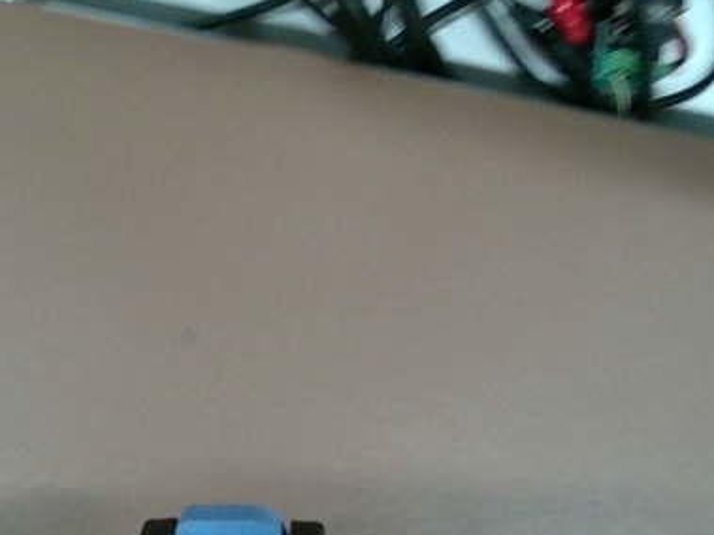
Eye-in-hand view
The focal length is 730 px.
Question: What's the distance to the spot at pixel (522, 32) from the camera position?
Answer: It's roughly 333 millimeters from the lens.

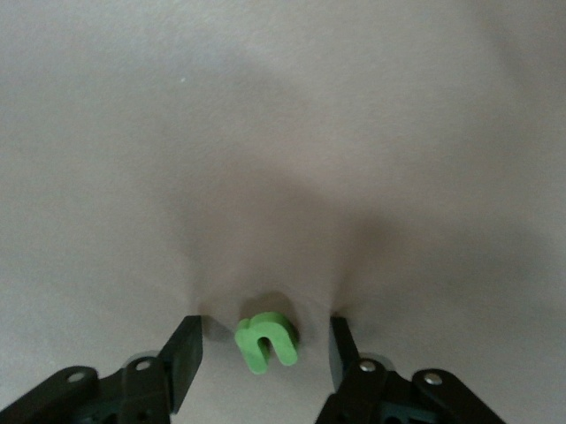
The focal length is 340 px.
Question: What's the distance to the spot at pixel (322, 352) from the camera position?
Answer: It's roughly 155 millimeters from the lens.

